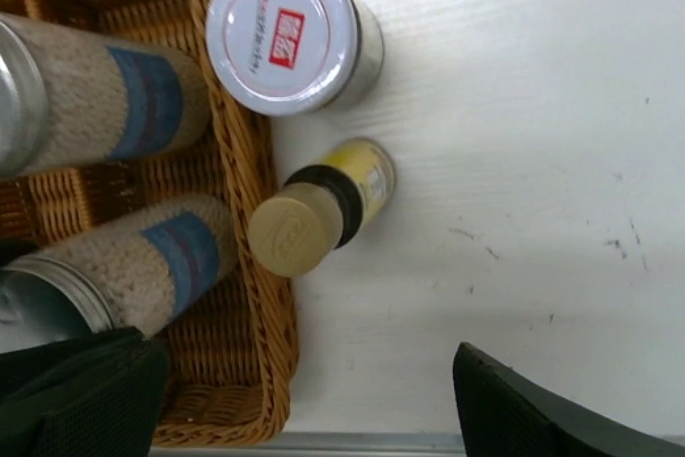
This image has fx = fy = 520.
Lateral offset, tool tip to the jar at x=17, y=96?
Left by 0.100 m.
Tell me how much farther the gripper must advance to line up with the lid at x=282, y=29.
0.127 m.
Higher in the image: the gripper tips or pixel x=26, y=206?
Pixel x=26, y=206.
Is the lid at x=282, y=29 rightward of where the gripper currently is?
No.
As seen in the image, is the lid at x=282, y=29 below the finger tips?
No.
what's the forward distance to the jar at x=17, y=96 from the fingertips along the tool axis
0.078 m.
